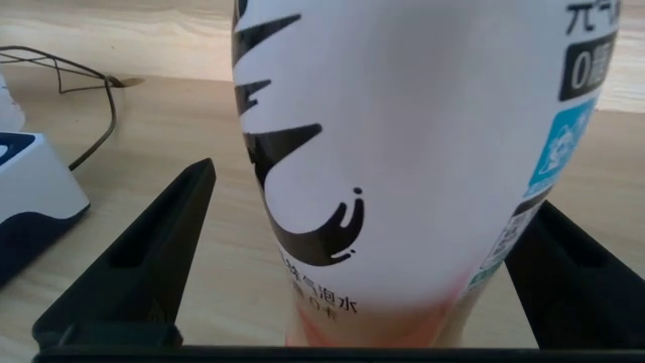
Along the viewing direction, how far away is the surface at (569, 275)? 3.0 inches
Looking at this photo, what's the depth of the surface at (155, 234)? 3.4 inches
Of the two, the surface at (150, 239) and the surface at (68, 201), which is closest to the camera? The surface at (150, 239)
What's the depth of the surface at (41, 18) in this frame? 23.2 inches
How far is the surface at (150, 239) from the surface at (68, 201)? 8.3 inches
Please determine how far apart the surface at (41, 18) and the surface at (630, 131) are. 35.4 inches
From the camera's point of view, is the surface at (74, 226) or the surface at (630, 131) farther away? The surface at (630, 131)
